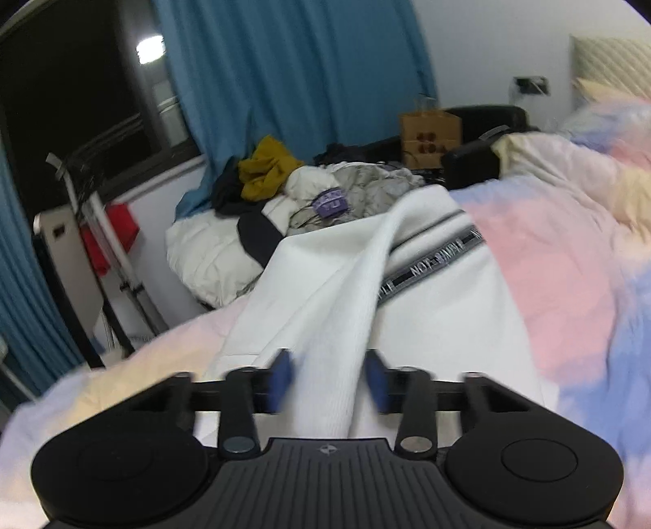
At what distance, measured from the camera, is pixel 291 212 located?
3.164 ft

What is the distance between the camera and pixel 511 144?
64.4 cm

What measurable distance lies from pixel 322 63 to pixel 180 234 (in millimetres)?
1111

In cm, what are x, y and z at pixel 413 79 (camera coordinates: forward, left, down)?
(157.6, -52.7, -130.0)

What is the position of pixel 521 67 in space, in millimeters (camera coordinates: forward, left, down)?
(1046, -985, -1124)

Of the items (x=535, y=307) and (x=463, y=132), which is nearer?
(x=535, y=307)

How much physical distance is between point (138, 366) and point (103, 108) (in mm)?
1507

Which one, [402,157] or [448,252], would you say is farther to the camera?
[402,157]

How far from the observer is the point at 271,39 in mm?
1146

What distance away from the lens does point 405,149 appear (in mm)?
1469

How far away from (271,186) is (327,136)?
2.246 ft

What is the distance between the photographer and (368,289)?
0.156 metres

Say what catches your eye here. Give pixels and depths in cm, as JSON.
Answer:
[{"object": "white garment", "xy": [443, 324], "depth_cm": 17.2}, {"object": "bed", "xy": [569, 260], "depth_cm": 32.6}]

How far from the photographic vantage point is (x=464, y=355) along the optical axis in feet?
0.536

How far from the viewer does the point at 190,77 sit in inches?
38.33

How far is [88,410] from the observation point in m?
0.295

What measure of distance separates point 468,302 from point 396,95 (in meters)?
1.829
